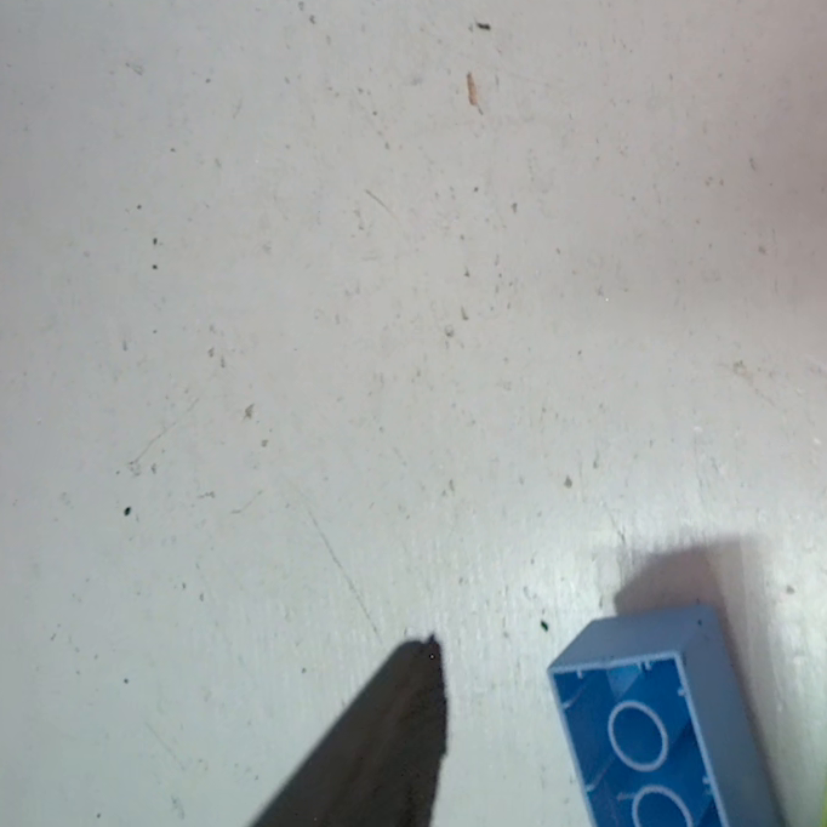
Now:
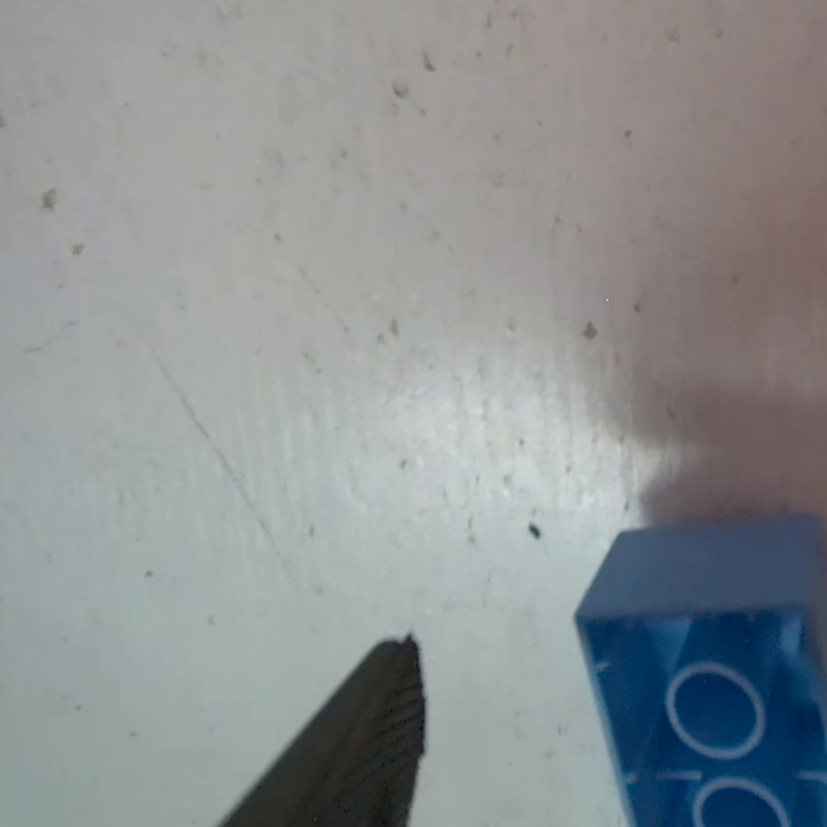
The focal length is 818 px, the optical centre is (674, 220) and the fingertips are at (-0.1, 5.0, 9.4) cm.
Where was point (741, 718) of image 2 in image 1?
[653, 740]
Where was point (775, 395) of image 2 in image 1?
[684, 521]
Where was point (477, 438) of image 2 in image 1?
[505, 560]
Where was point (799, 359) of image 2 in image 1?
[695, 494]
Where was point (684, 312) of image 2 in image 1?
[623, 466]
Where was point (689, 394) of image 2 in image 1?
[631, 522]
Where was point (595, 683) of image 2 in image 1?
[563, 716]
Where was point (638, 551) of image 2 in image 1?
[597, 629]
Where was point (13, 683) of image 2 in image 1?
[215, 760]
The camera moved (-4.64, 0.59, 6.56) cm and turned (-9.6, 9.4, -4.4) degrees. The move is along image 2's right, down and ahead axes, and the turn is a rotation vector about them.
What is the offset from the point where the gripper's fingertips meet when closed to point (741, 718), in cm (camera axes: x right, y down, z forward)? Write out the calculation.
Same point in image 1: (653, 740)
Lens distortion: small
Without the rotation = (653, 740) rotated by (9.6, -9.4, 4.4) degrees = (492, 565)
Parallax in x = 492 − 741 = -249 px
Pixels from centre = 492 − 674 = -182 px
Depth = (focal length × move right − pixels from centre × move ahead) / parallax = (818 × (-4.64) − (-182) × 6.56) / (-249) = (-3795.52 − (-1193.92)) / (-249) = -2601.6 / (-249) = 10.4 cm
Right of the camera ≈ 0.9 cm
Down from the camera ≈ 5.9 cm
From the fingertips = (right, down, depth) − fingertips = (0.9, 5.9, 10.4) − (-0.1, 5.0, 9.4) = (1.0, 0.9, 1.0) cm
Would the fingertips close on that exact spot? maybe
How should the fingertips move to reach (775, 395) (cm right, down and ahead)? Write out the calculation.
Same point in image 1: (684, 521)
Lens distortion: small
Without the rotation = (684, 521) rotated by (9.6, -9.4, 4.4) degrees = (534, 371)
Parallax in x = 534 − 775 = -241 px
Pixels from centre = 534 − 674 = -140 px
Depth = (focal length × move right − pixels from centre × move ahead) / parallax = (818 × (-4.64) − (-140) × 6.56) / (-241) = (-3795.52 − (-918.4)) / (-241) = -2877.12 / (-241) = 11.9 cm
Right of the camera ≈ 1.5 cm
Down from the camera ≈ 2.4 cm
From the fingertips = (right, down, depth) − fingertips = (1.5, 2.4, 11.9) − (-0.1, 5.0, 9.4) = (1.6, -2.6, 2.5) cm
Would the fingertips close on that exact spot? no
